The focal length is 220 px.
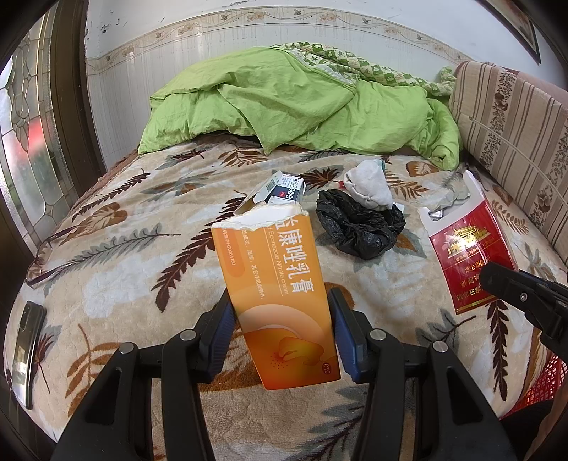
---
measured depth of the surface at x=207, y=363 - 0.066 m
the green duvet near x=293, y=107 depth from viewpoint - 0.484 m
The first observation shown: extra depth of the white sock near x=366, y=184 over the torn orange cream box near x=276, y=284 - 0.144 m
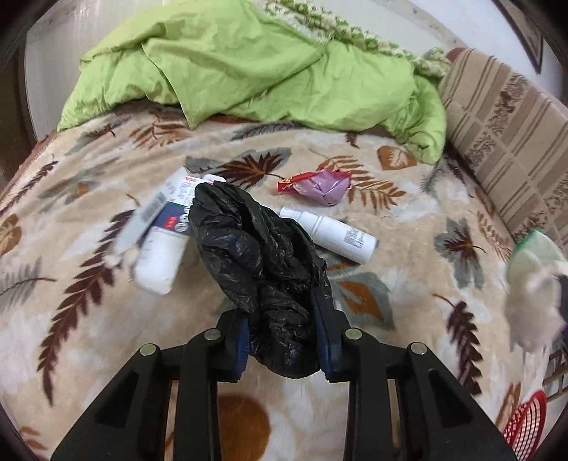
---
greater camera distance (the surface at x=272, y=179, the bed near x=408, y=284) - the surface at x=272, y=179
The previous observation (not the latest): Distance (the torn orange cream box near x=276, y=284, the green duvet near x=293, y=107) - 0.524 m
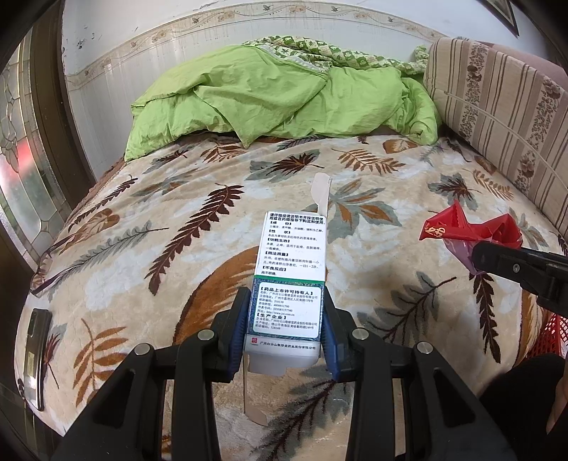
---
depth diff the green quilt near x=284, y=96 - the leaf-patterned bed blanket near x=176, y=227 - 0.220 m
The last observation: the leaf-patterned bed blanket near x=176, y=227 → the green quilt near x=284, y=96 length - 0.460 m
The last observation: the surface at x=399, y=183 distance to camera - 0.352 m
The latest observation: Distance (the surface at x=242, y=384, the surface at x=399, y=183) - 0.385 m
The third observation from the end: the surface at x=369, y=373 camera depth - 0.061 m
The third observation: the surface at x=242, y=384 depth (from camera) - 0.135 m
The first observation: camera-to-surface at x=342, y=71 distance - 0.529 m
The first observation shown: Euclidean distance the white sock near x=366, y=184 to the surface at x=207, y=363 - 0.238 m
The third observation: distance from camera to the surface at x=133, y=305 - 0.189 m
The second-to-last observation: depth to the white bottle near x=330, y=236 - 0.200 m
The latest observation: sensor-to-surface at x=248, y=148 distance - 0.524 m
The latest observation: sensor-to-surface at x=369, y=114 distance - 0.543 m
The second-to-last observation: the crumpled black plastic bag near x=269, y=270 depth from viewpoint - 0.107 m
